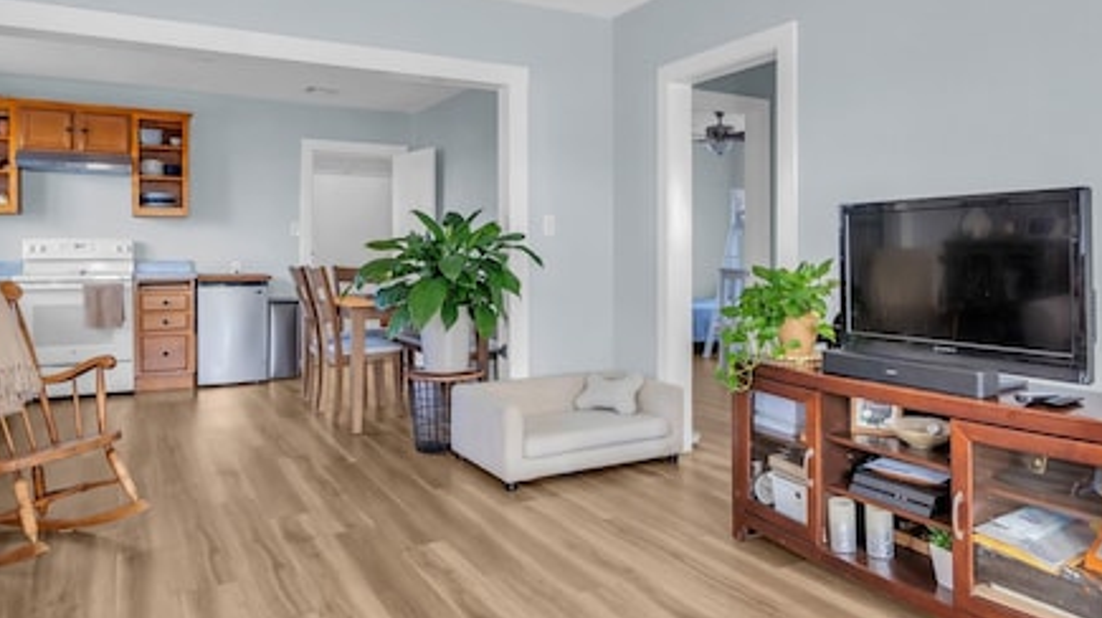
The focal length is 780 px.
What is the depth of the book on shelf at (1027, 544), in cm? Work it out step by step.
Opposite edges: (975, 526), (1081, 562)
True size ≈ 29.0 cm
Size in pixels = √((1081 - 975)² + (562 - 526)²) = 112 px
Distance = focal length · true size / size in pixels = 780 · 29.0 / 112 = 202.0 cm
